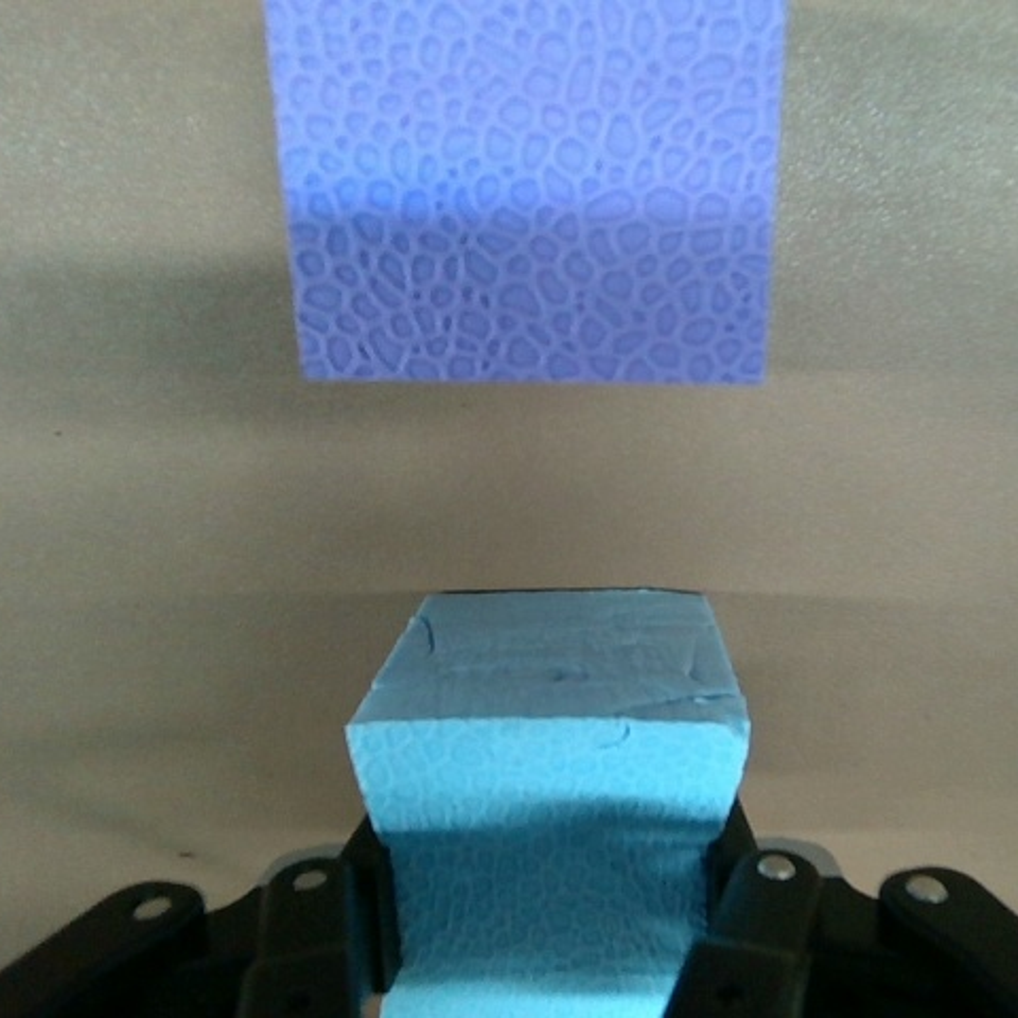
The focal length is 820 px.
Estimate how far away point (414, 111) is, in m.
0.097
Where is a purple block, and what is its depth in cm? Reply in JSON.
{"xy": [531, 181], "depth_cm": 10.0}
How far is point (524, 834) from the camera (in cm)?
13.2
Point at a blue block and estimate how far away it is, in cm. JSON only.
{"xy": [550, 743], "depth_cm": 12.7}
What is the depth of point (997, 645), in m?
0.179
